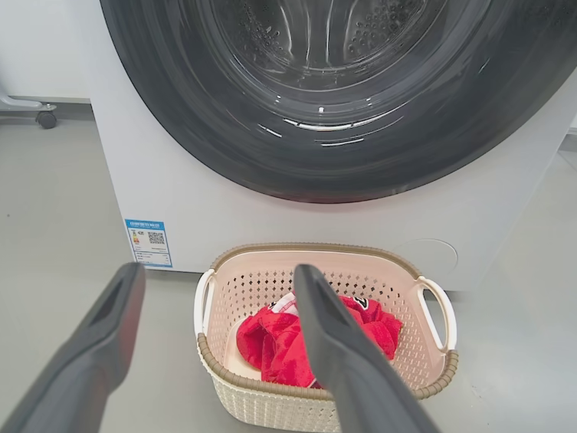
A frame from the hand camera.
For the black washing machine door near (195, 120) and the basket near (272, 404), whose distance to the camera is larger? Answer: The black washing machine door lies farther out.
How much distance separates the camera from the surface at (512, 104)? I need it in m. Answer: 0.400 m from the camera.
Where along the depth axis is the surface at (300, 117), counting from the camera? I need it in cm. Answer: The depth is 48.0 cm.
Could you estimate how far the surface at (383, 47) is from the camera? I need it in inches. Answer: Looks like 17.7 in.
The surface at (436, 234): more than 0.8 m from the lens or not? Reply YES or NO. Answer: NO
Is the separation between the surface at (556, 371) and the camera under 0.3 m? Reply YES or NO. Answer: NO
